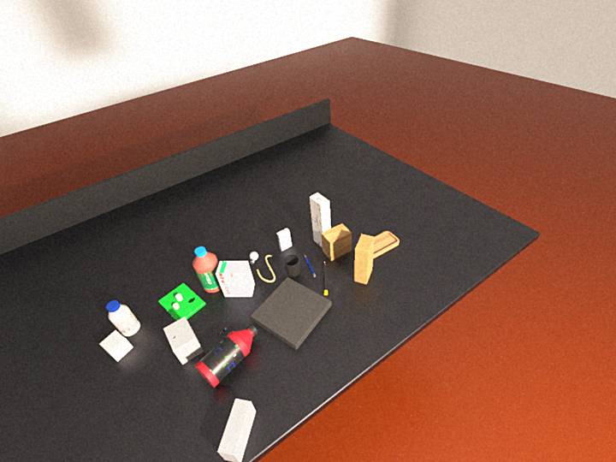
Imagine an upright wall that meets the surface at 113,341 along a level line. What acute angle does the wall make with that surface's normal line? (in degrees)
1°.
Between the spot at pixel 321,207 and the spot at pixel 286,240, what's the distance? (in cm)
19.2 cm.
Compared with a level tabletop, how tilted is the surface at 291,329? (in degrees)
0°.
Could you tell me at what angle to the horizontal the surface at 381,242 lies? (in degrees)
1°.
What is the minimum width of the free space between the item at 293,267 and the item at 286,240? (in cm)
8.1 cm.
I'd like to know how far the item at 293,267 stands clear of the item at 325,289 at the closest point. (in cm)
7.4 cm.
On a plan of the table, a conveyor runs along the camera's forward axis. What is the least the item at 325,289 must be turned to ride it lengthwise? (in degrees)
5°.
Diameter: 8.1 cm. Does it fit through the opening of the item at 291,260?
Nope.
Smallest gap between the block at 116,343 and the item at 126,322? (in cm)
0.9 cm.
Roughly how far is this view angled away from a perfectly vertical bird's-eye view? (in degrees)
48°.
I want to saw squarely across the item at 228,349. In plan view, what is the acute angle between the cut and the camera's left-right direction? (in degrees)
45°.
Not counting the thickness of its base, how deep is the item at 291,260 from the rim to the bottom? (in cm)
5.4 cm.
